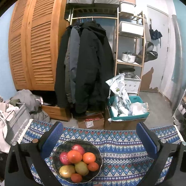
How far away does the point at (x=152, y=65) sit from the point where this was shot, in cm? 143.1 cm
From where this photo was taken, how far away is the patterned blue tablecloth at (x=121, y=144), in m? 0.411 m
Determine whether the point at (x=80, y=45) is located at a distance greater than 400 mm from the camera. yep
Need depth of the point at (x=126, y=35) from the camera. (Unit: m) 0.771 m
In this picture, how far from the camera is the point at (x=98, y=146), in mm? 408 mm
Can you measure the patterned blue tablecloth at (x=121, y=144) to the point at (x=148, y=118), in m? 0.886 m
